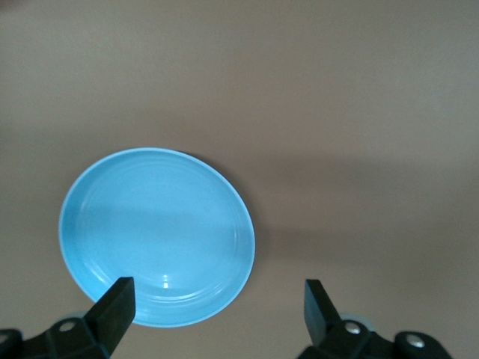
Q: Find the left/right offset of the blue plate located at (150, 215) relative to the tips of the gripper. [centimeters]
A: Left by 8.4 centimeters.
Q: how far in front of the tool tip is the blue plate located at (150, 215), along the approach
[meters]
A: 0.147 meters.
